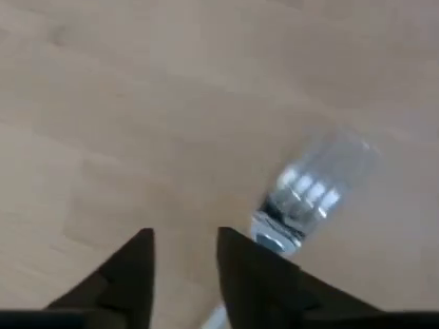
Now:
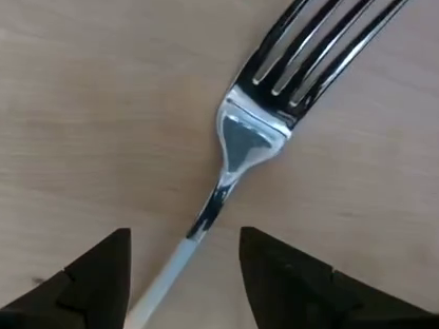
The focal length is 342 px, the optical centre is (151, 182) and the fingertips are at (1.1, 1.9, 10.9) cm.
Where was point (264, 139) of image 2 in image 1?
[279, 246]
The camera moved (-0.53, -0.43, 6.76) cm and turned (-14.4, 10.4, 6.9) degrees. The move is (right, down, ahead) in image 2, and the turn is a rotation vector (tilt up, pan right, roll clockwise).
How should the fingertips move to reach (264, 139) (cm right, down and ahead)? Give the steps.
Match in image 1: (279, 246)
Lens distortion: small
Corrected for the turn = (279, 246) rotated by (14.4, -10.4, -6.9) degrees = (212, 147)
Shift in x = 212 - 264 = -52 px
Pixels from centre = 212 - 151 = 61 px
Depth = (focal length × move right - pixels from centre × move ahead) / shift = (342 × (-0.53) - 61 × 6.76) / (-52) = (-181.26 - 412.36) / (-52) = -593.62 / (-52) = 11.4 cm
Right of the camera = (x - centre x) × depth / focal length = (264 - 151) × 11.4 / 342 = 3.8 cm
Down from the camera = (y - centre y) × depth / focal length = (139 - 182) × 11.4 / 342 = -1.4 cm
Offset = (right, down, depth) - fingertips = (3.8, -1.4, 11.4) - (1.1, 1.9, 10.9) = (2.7, -3.3, 0.5) cm
Would the fingertips close on that exact spot? no
